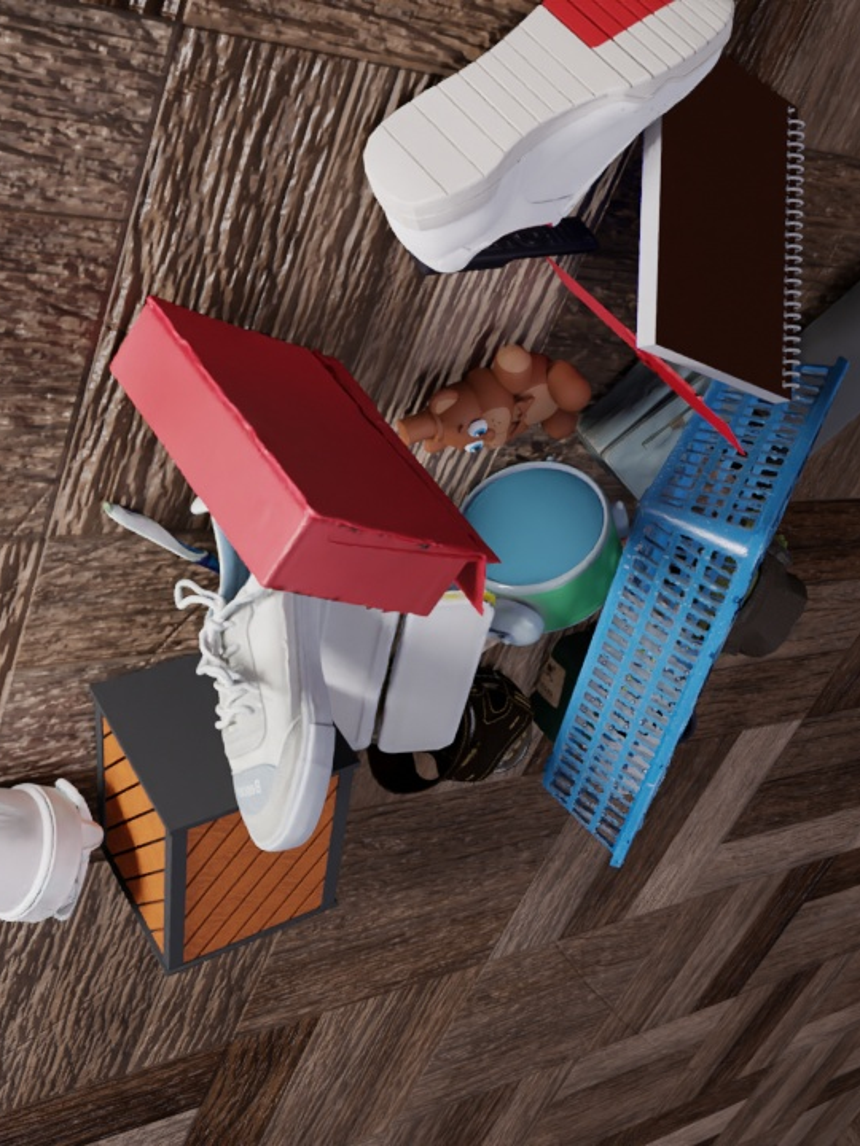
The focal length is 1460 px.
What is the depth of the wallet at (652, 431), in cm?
113.9
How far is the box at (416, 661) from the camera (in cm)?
106.6
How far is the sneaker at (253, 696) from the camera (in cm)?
94.3
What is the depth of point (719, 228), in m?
0.941
